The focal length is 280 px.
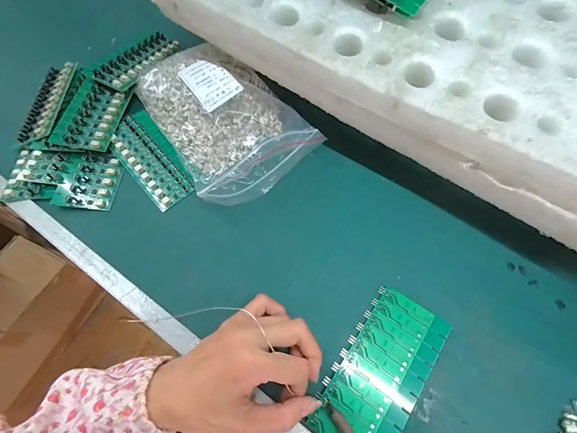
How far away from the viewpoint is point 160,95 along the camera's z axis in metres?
0.36

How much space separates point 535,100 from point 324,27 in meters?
0.19

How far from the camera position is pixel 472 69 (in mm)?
239

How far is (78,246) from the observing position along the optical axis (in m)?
0.30

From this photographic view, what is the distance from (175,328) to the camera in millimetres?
268

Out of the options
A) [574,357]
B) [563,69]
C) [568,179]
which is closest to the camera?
[568,179]

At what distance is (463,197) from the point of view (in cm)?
32.8

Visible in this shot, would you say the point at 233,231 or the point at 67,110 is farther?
the point at 67,110

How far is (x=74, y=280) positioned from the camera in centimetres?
81.8

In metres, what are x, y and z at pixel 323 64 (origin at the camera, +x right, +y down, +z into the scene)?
(0.031, -0.137, 0.256)

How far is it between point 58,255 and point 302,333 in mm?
771

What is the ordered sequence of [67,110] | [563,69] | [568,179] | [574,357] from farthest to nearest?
[67,110], [574,357], [563,69], [568,179]

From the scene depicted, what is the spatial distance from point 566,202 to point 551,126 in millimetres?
62

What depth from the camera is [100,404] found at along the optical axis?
20.5 cm

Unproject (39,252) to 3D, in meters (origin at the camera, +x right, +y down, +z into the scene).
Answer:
(-0.608, 0.087, 0.692)

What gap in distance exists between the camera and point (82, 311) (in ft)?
3.21

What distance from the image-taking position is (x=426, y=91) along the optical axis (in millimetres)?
237

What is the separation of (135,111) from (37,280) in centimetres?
59.6

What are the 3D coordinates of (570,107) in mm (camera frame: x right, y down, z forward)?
(218, -84, 219)

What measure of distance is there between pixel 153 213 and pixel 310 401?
0.24 m

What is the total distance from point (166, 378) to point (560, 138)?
351mm

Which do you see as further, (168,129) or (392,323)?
(168,129)
